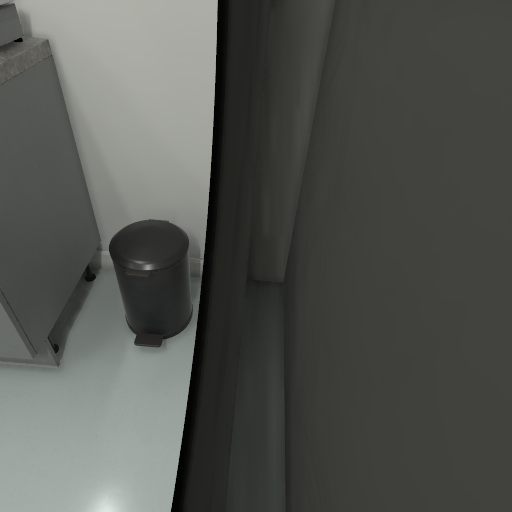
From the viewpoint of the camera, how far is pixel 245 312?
4.832 ft

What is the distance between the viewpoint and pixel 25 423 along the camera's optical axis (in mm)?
1098

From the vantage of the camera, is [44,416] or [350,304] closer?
[350,304]

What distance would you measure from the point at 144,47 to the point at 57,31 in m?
0.233

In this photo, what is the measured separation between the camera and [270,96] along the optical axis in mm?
1091

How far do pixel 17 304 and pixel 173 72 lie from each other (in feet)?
2.513

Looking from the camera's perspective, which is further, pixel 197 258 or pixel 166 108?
pixel 197 258

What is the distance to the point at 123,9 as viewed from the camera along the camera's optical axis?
3.155ft

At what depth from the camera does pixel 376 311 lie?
0.444 m

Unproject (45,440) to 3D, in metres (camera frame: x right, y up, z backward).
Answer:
(-0.605, -0.531, -1.068)

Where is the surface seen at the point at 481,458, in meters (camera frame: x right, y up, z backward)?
(0.142, -0.128, -0.234)

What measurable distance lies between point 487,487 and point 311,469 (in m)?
0.565

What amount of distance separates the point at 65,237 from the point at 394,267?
3.651ft

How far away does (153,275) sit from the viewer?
44.44 inches

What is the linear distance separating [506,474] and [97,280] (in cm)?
154.6

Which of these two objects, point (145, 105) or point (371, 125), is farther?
point (145, 105)

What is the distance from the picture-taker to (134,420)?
1.129 meters

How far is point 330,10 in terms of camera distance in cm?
94.3

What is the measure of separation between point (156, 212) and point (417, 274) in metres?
1.183

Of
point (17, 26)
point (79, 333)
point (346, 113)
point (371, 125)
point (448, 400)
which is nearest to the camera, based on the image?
point (448, 400)

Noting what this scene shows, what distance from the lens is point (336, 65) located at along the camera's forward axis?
0.837m

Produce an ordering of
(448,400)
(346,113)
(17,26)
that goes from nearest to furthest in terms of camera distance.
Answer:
(448,400) < (346,113) < (17,26)

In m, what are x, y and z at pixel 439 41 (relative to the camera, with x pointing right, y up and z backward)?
(0.170, 0.199, -0.344)
